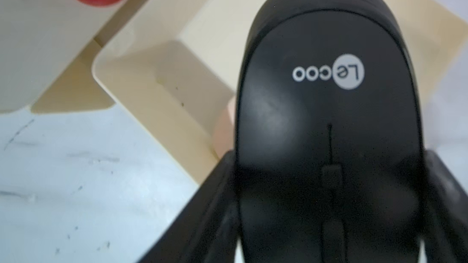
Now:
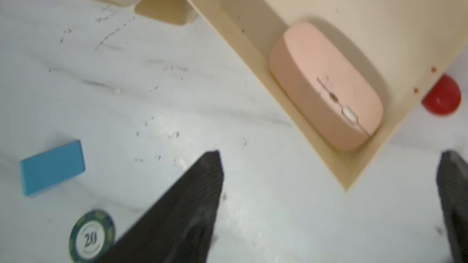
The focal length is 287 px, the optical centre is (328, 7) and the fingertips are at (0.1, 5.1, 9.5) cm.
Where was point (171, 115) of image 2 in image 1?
[100, 221]
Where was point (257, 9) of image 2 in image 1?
[197, 76]
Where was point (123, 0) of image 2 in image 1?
[10, 104]
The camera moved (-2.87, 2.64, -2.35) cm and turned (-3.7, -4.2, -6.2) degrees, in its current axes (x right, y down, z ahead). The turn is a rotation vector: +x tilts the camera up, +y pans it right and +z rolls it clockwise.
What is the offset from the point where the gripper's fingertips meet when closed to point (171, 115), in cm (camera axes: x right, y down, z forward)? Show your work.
Match in image 1: (100, 221)
Lens distortion: small
Corrected for the turn = (100, 221) rotated by (3.7, 4.2, 6.2) degrees = (122, 161)
Disparity in x = 122 - 171 = -49 px
Pixels from centre = 122 - 328 = -206 px
Depth = (focal length * move right - pixels from centre * move ahead) / disparity = (287 * (-2.87) - (-206) * (-2.35)) / (-49) = (-823.69 - 484.1) / (-49) = -1307.79 / (-49) = 26.7 cm
Right of the camera ~ -14.7 cm
Down from the camera ~ 9.4 cm
From the fingertips = (right, down, depth) - fingertips = (-14.7, 9.4, 26.7) - (0.1, 5.1, 9.5) = (-14.8, 4.3, 17.2) cm
If I closed now, would that point be between the fingertips? no
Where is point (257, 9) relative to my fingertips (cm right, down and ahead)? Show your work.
Match in image 1: (197, 76)
Lens distortion: small
Corrected for the turn = (197, 76) rotated by (3.7, 4.2, 6.2) degrees = (218, 42)
Disparity in x = 218 - 257 = -39 px
Pixels from centre = 218 - 328 = -110 px
Depth = (focal length * move right - pixels from centre * move ahead) / disparity = (287 * (-2.87) - (-110) * (-2.35)) / (-39) = (-823.69 - 258.5) / (-39) = -1082.19 / (-39) = 27.7 cm
Right of the camera = (x - centre x) * depth / focal length = (257 - 328) * 27.7 / 287 = -6.9 cm
Down from the camera = (y - centre y) * depth / focal length = (9 - 7) * 27.7 / 287 = 0.2 cm
From the fingertips = (right, down, depth) - fingertips = (-6.9, 0.2, 27.7) - (0.1, 5.1, 9.5) = (-7.0, -4.9, 18.2) cm
If I closed now, would that point be between the fingertips? no
